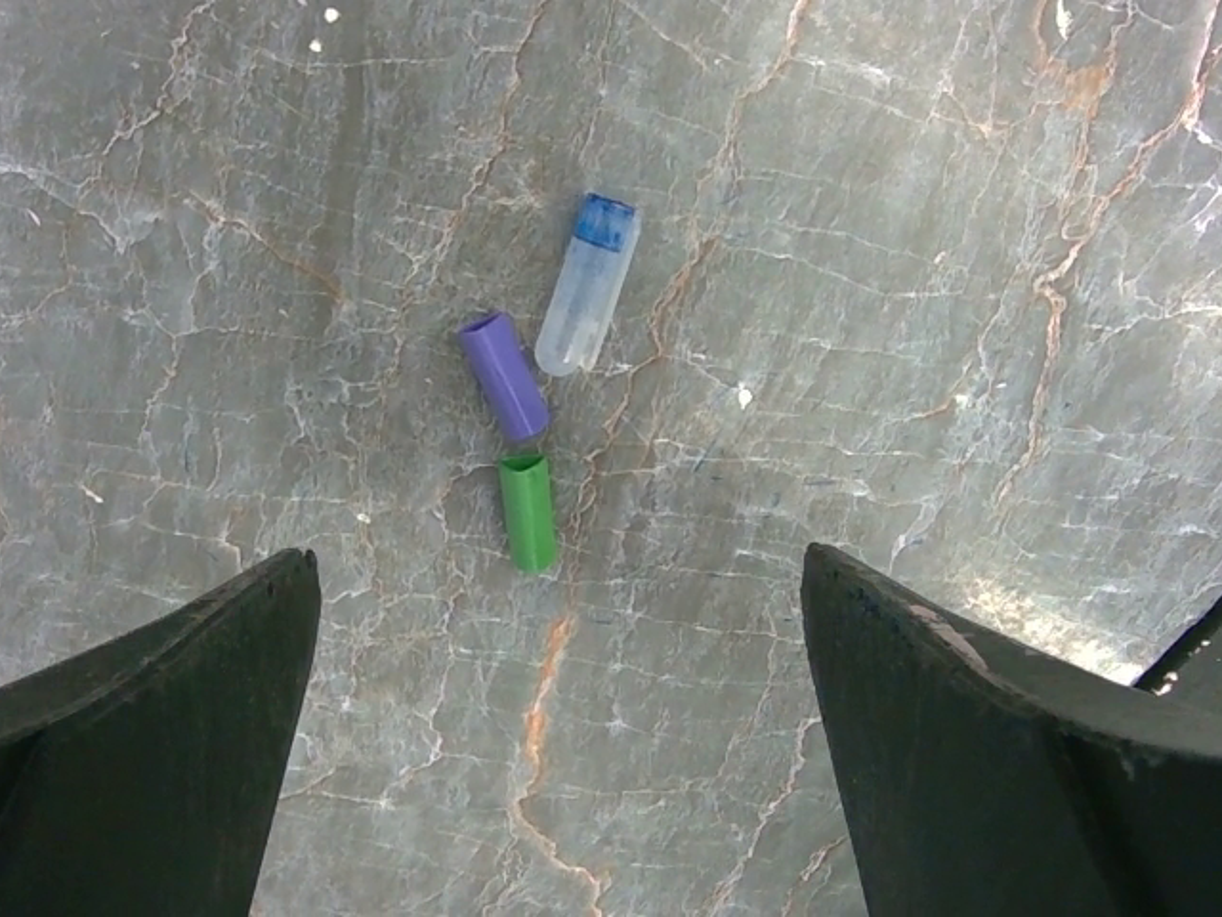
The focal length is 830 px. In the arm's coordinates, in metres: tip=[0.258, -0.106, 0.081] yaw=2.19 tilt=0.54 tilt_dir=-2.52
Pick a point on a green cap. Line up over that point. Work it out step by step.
Green cap: pixel (524, 469)
Where the gripper would land: (560, 437)
Error right in the picture ≈ -0.009 m
Error up in the picture ≈ -0.006 m
Picture right, in the arm's axes = (cos(yaw), sin(yaw)) = (cos(2.19), sin(2.19)) = (-0.580, 0.814)
Picture up, in the arm's axes = (-sin(yaw), cos(yaw)) = (-0.814, -0.580)
Move = error right * picture right + error up * picture up = -0.009 * (-0.580, 0.814) + (-0.006) * (-0.814, -0.580) = (0.010, -0.004) m
Goal = tip + move = (0.258, -0.106) + (0.010, -0.004) = (0.268, -0.110) m
Distance to move = sqrt(0.010^2 + (-0.004)^2) = 0.011 m
Lined up before the move (within 0.02 m)? 0.011 < 0.02, so yes
